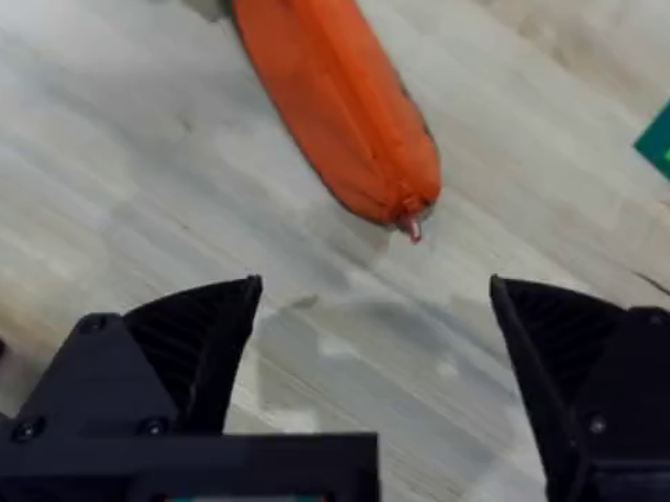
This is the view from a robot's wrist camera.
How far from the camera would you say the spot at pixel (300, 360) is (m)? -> Maybe 0.381 m.
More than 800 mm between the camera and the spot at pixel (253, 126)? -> no
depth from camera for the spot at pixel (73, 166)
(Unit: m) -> It's roughly 0.383 m from the lens.
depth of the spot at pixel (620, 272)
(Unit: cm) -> Looks like 39.1 cm.
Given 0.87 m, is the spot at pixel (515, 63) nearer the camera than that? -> yes
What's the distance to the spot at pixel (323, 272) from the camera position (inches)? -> 15.1 in or so.
